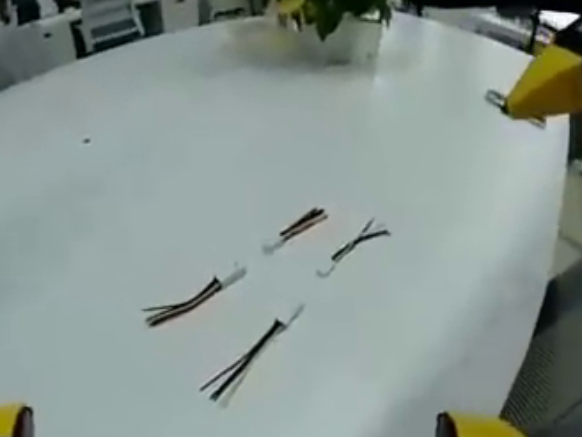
**What's the z-distance of the spot at pixel (380,228) from the camera? Reply in plain English.**
Looks like 37 centimetres.

**camera distance: the spot at pixel (455,317) less than the white oval table at (68,173)? Reply YES or NO.**
YES

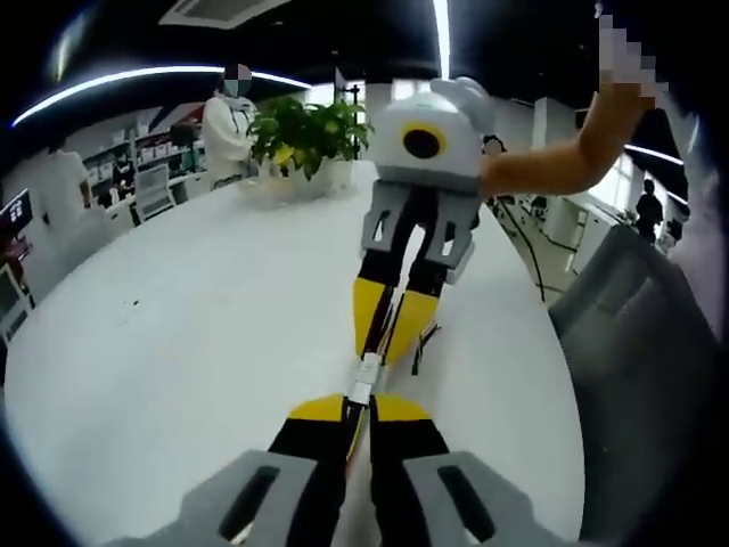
**What's the z-distance of the plant at (308,131) from the camera? Reply in plain English.**
Looks like 54 centimetres.

**camera distance: the white counter at (171,342) less than the spot at pixel (242,406)? Reply YES or NO.**
NO

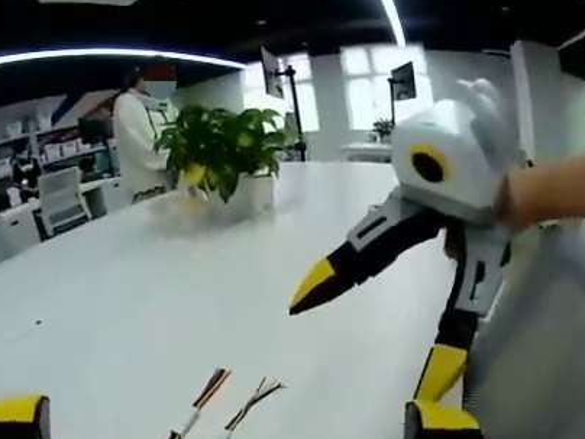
**What's the z-distance of the spot at pixel (455,367) from the camera? Reply in plain English.**
Looks like 14 centimetres.

**camera distance: the potted plant at (222,148) less than the white table at (62,322)? Reply YES or NO.**
NO

